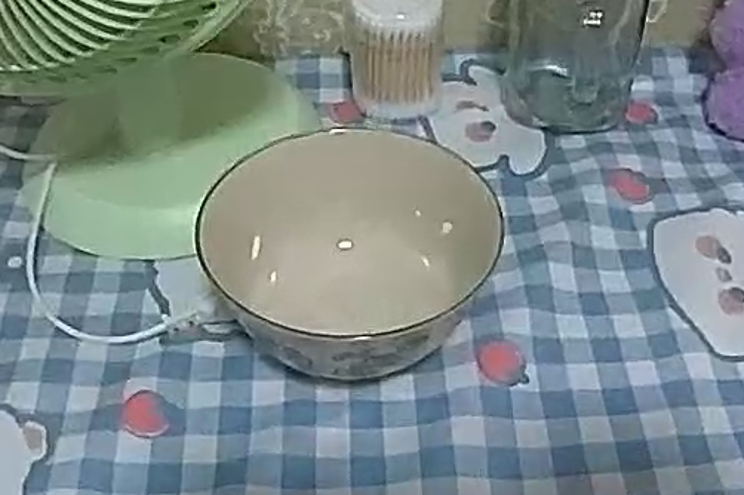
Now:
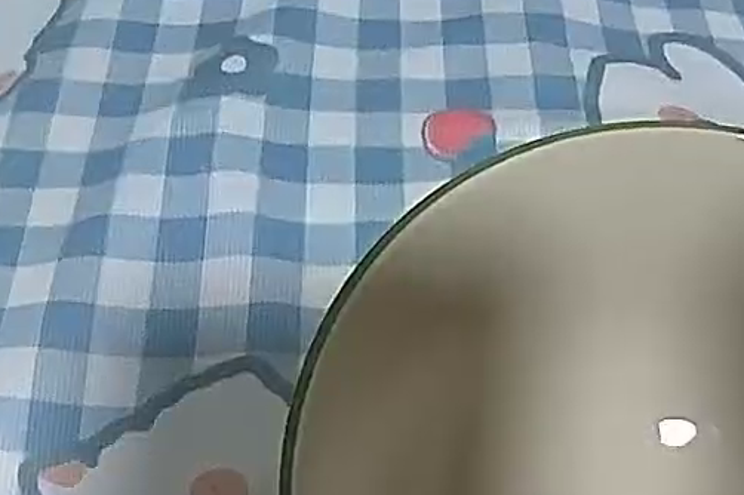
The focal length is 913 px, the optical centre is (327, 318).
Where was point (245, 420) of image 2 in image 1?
out of view
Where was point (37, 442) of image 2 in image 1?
out of view
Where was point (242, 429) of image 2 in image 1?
out of view
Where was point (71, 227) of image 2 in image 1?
out of view
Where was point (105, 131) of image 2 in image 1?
out of view
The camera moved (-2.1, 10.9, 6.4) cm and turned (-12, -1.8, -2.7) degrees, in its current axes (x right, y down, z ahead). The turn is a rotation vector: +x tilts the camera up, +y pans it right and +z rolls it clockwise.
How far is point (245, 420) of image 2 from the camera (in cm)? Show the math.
In image 1: out of view, so can't triangulate
Estimated depth ~ 23.2 cm
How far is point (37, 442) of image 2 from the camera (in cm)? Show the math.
In image 1: out of view, so can't triangulate
Estimated depth ~ 23.0 cm
